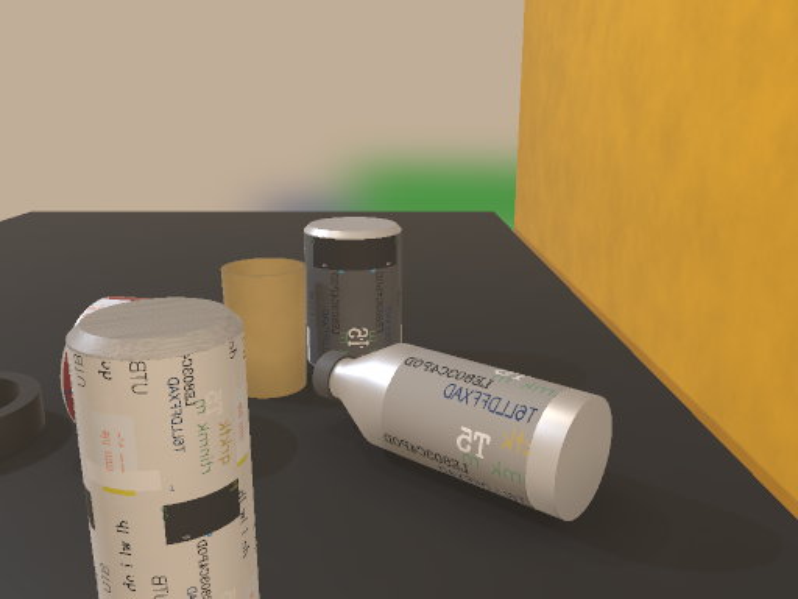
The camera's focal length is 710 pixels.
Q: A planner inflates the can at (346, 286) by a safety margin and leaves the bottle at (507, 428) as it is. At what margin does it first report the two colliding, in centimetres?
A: 5.8
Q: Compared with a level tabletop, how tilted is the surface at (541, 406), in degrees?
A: 28
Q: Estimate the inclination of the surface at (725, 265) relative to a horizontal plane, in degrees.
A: 90
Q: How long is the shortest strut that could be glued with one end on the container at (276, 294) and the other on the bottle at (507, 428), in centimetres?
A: 4.8
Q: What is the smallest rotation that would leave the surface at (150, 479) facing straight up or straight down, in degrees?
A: 90
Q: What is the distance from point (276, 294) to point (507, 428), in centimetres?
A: 20.1
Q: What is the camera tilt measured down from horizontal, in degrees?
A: 16
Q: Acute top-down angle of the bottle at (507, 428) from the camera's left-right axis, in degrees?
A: 40
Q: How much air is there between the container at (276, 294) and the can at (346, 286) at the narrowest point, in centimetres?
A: 1.0
